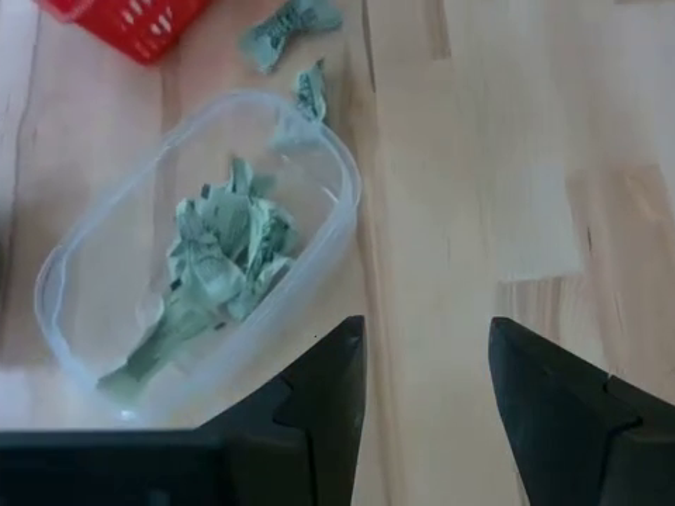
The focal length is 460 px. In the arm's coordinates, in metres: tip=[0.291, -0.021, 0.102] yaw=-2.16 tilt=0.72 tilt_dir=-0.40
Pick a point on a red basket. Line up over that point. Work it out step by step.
Red basket: pixel (141, 26)
Spot straight below the gripper: (449, 379)
Gap right in the image ≈ -0.163 m
Gap up in the image ≈ 0.194 m
Image right, in the arm's axes = (cos(yaw), sin(yaw)) = (cos(-2.16), sin(-2.16)) = (-0.556, -0.831)
Image up, in the arm's axes = (-sin(yaw), cos(yaw)) = (0.831, -0.556)
Move = gap right * image right + gap up * image up = -0.163 * (-0.556, -0.831) + 0.194 * (0.831, -0.556) = (0.252, 0.028) m
Target = tip + move = (0.291, -0.021) + (0.252, 0.028) = (0.543, 0.007) m
Length of the move = sqrt(0.252^2 + 0.028^2) = 0.254 m
Lined up before moving (within 0.02 m)? 0.254 >= 0.02, so no
